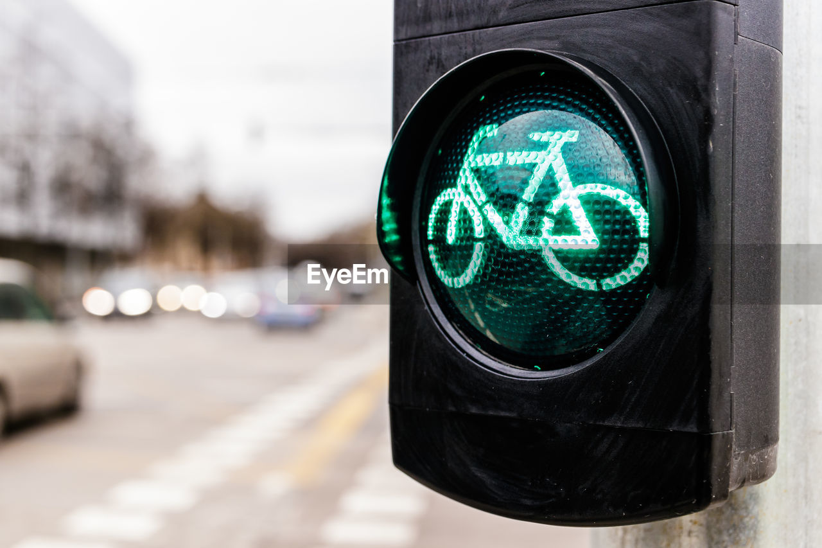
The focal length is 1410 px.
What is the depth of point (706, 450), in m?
0.92
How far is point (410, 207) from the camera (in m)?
0.99
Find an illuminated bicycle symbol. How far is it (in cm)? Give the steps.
Pixel: (521, 213)
Edge pixels: (439, 195), (646, 234)
Size in pixels = sqrt((646 - 439)**2 + (234 - 195)**2) = 211 px
True size ~ 14.2 cm
Depth = focal length * true size / size in pixels = 1410 * 14.2 / 211 = 94.9 cm
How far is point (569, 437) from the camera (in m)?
0.94
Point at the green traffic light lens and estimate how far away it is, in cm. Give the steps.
Pixel: (537, 220)
Edge pixels: (533, 72), (540, 369)
Size in pixels = sqrt((540 - 533)**2 + (369 - 72)**2) = 297 px
True size ~ 20.0 cm
Depth = focal length * true size / size in pixels = 1410 * 20.0 / 297 = 94.9 cm
